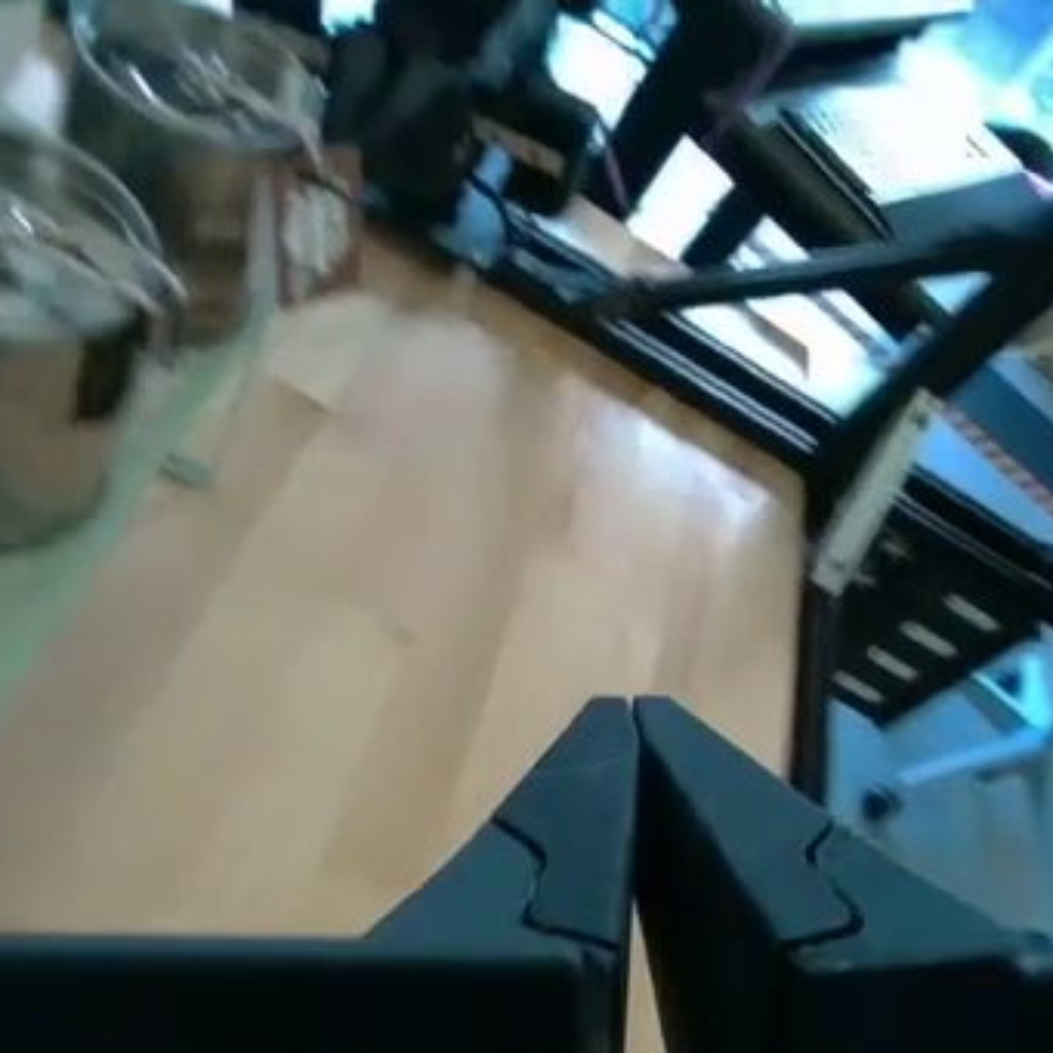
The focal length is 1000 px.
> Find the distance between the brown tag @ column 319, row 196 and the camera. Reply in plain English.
33.0cm from the camera.
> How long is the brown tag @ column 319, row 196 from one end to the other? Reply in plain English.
close to 4.3cm
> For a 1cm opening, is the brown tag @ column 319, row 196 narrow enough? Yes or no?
no
